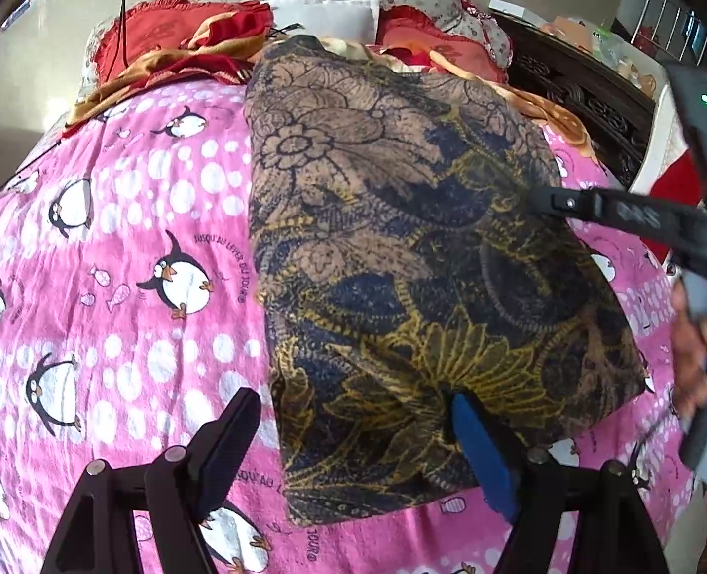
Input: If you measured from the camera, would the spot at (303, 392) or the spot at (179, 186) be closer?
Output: Of the spot at (303, 392) and the spot at (179, 186), the shallower in depth is the spot at (303, 392).
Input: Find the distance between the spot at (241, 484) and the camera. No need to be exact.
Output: By my estimate, the spot at (241, 484) is 11 cm from the camera.
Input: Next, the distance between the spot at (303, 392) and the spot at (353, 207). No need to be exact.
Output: As the crow flies, the spot at (303, 392) to the spot at (353, 207) is 8 cm.
